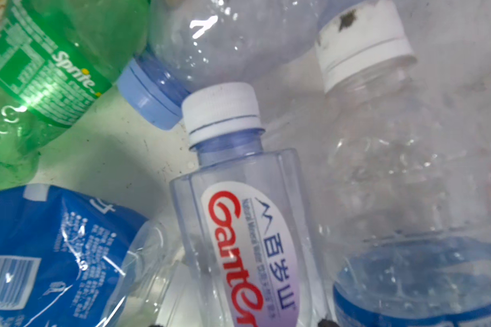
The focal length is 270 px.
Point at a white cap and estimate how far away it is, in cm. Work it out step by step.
Position in the image: (363, 39)
Opposite edges: (347, 11), (367, 67)
Size in the image = √((367 - 347)² + (67 - 11)²) = 59 px
Actual size ≈ 2.0 cm
Depth = focal length × actual size / size in the image = 270 × 2.0 / 59 = 9.2 cm
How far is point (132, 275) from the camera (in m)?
0.129
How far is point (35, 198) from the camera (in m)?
0.119
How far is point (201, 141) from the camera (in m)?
0.110
